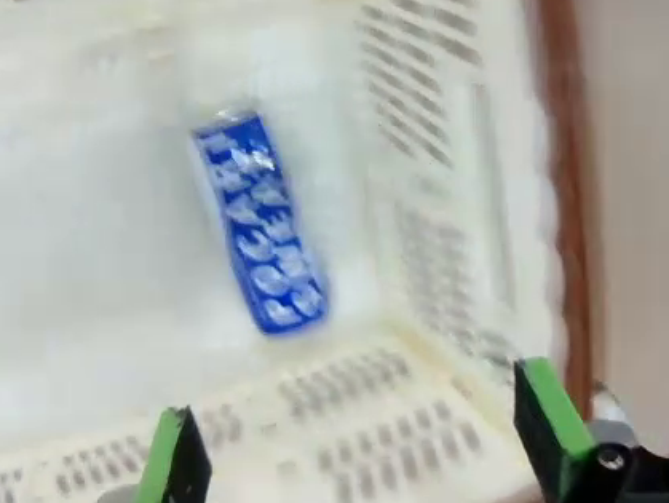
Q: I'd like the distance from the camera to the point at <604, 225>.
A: about 45.4 cm
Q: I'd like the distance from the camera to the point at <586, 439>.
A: about 10.2 cm
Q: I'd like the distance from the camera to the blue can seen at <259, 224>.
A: about 28.9 cm
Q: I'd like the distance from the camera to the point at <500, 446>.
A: about 26.1 cm
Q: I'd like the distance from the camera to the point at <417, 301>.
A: about 35.0 cm
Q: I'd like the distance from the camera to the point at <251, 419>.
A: about 33.6 cm
